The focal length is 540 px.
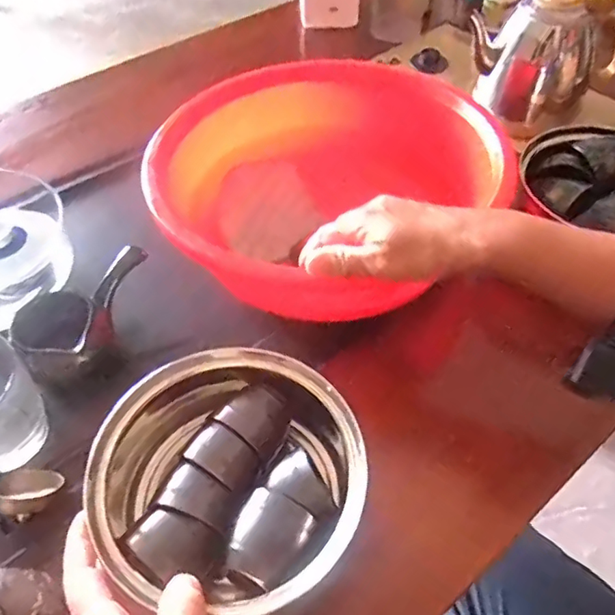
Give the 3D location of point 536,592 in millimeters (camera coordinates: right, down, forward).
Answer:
(229, 285, 542)

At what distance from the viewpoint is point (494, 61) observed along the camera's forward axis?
0.670 metres

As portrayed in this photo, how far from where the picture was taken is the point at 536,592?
542mm

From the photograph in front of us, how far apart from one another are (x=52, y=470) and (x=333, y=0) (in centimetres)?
77.1

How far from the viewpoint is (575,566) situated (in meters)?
0.560

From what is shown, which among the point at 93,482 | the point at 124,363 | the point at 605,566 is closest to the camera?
the point at 93,482

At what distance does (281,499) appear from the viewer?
322 millimetres

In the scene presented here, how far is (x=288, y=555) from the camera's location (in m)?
0.305

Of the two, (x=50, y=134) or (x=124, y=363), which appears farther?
(x=50, y=134)

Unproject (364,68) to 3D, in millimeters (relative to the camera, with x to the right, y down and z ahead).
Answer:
(63, -263, 597)

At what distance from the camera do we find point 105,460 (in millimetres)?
335

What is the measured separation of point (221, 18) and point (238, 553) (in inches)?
108.84

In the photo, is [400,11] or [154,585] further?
[400,11]

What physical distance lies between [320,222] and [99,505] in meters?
0.348

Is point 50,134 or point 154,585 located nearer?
point 154,585

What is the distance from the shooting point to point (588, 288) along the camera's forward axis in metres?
0.339

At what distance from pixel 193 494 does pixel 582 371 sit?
0.251m

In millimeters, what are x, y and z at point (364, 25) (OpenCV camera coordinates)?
(90, -446, 857)

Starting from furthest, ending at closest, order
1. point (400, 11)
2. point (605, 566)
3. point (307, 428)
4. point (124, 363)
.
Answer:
point (605, 566) → point (400, 11) → point (124, 363) → point (307, 428)

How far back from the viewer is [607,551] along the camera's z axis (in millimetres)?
1066

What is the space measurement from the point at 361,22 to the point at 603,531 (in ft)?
3.454

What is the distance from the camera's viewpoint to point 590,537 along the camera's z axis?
1079 mm

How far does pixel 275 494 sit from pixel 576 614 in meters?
0.390
